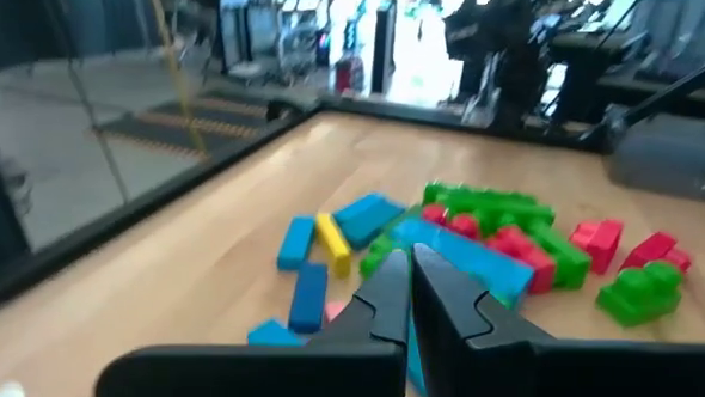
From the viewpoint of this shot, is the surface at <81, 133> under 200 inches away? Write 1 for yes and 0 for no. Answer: 1
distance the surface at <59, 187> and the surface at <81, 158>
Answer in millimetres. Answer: 436 millimetres
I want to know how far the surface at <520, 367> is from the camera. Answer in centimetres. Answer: 4.1 centimetres
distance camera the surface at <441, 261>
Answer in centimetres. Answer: 9.3 centimetres
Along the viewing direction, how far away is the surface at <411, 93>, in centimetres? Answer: 366.2 centimetres
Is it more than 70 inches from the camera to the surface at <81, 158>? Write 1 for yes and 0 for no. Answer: 1
